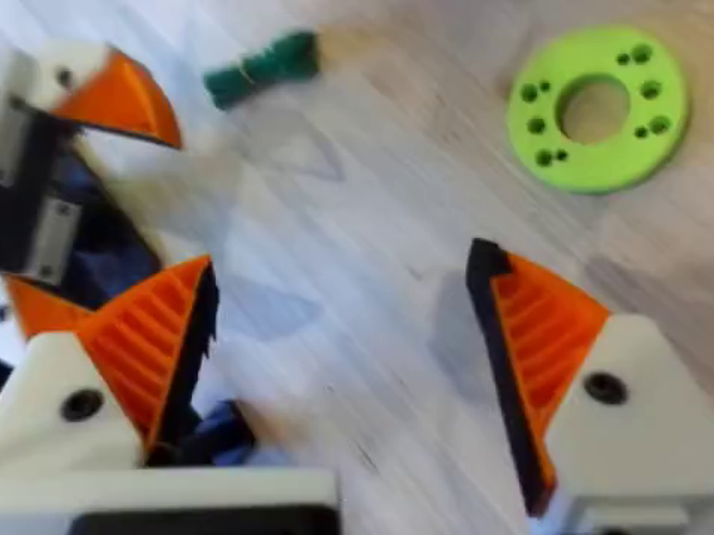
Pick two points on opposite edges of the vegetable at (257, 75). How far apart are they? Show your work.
Actual size: about 9.6 cm
Edge pixels: (212, 97), (317, 47)
Size in the image = sqrt((317 - 212)^2 + (97 - 47)^2) = 116 px
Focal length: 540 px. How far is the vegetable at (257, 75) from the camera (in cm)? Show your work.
Depth = focal length * actual size / size in the image = 540 * 9.6 / 116 = 44.7 cm
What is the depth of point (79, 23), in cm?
56.3
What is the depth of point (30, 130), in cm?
30.4
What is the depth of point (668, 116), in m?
0.291
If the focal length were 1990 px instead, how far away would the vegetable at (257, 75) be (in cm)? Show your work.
Depth = focal length * actual size / size in the image = 1990 * 9.6 / 116 = 164.7 cm
